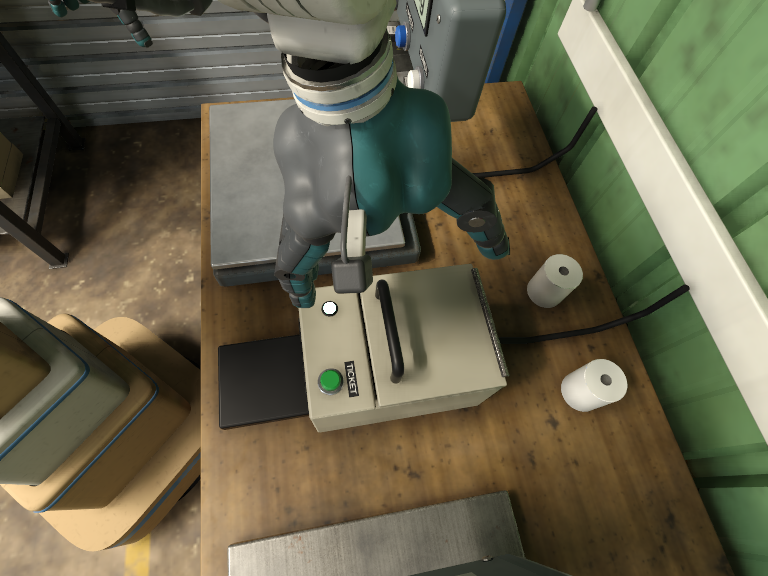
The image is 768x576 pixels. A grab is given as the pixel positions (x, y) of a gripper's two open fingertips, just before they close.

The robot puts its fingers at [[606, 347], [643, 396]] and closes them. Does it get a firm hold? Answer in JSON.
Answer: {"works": false, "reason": "misses"}

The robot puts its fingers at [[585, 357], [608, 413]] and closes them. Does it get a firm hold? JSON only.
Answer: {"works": true}

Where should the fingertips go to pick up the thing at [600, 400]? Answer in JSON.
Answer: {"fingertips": [[578, 359], [610, 412]]}

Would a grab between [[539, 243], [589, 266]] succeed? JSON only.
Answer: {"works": false, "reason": "misses"}

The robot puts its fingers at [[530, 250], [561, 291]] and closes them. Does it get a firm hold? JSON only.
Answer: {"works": false, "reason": "finger_hits_object"}

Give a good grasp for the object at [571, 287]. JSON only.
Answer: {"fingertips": [[534, 264], [575, 297]]}

